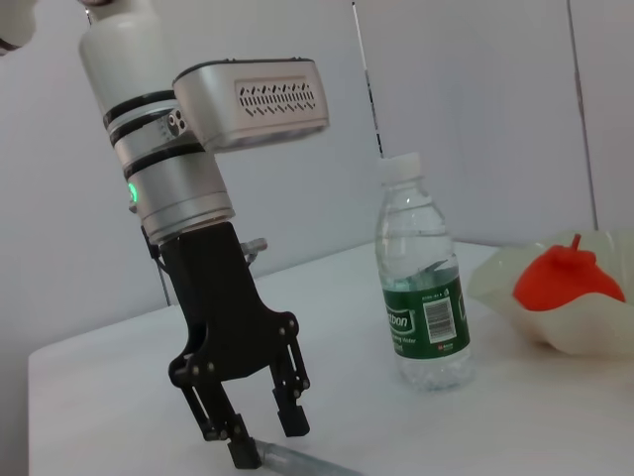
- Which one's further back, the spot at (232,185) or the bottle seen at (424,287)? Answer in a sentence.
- Between the bottle seen at (424,287) and the spot at (232,185), the one that lies farther from the camera is the spot at (232,185).
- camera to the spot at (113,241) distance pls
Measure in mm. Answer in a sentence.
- Measured from the camera, the spot at (113,241) is 858 mm away.
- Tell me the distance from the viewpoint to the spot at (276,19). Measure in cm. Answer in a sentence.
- The spot at (276,19) lies at roughly 90.4 cm from the camera.
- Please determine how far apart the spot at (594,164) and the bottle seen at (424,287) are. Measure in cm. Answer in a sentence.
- Going straight from the spot at (594,164) to the bottle seen at (424,287) covers 33.5 cm.
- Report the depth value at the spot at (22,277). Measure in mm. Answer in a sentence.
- Looking through the camera, the spot at (22,277) is about 811 mm away.
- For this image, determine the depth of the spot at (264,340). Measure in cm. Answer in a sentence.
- The distance from the camera to the spot at (264,340) is 35.9 cm.
